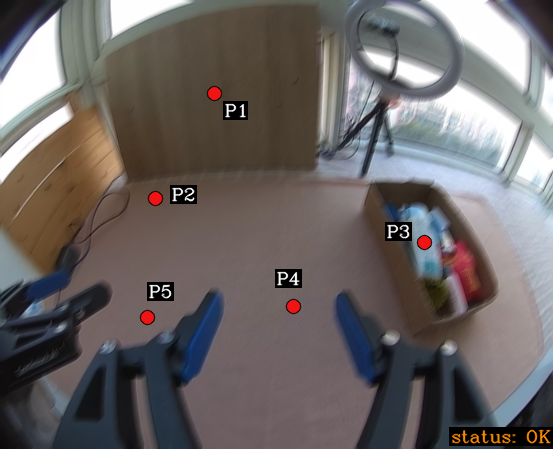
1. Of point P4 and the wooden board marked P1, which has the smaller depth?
point P4
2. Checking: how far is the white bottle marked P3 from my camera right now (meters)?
0.243 meters
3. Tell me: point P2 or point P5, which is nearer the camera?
point P5
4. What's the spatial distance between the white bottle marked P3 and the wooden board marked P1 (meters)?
0.482 meters
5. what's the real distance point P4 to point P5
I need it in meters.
0.215 meters
